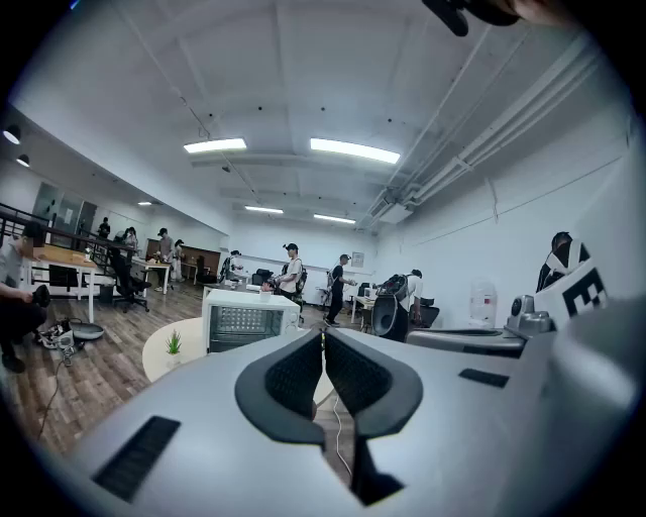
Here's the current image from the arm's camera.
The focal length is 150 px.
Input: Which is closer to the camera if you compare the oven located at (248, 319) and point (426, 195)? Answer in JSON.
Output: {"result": "oven located at (248, 319)"}
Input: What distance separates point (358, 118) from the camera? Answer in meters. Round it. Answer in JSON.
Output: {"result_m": 1.8}
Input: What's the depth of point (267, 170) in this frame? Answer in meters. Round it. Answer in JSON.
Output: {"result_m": 3.3}
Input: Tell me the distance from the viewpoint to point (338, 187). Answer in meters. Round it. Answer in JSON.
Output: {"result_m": 3.7}
